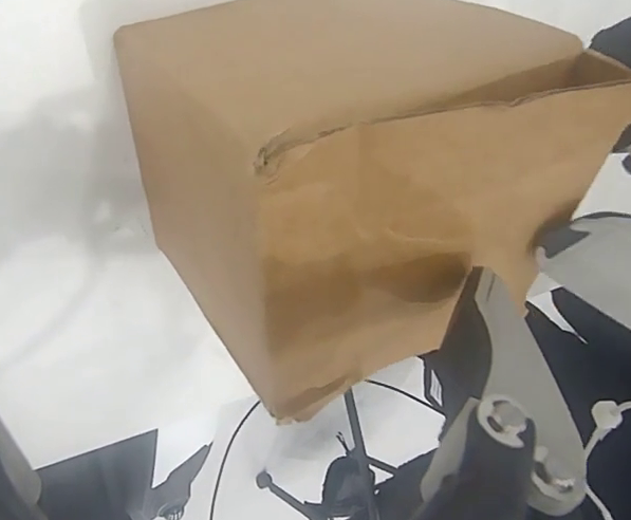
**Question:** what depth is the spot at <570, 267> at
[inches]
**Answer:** 5.0

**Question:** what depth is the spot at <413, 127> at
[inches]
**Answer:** 3.6

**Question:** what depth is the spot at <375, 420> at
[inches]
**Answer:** 84.5

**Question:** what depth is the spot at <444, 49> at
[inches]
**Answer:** 4.4

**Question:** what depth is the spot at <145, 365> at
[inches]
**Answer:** 8.3

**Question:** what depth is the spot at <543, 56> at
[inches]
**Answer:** 4.4

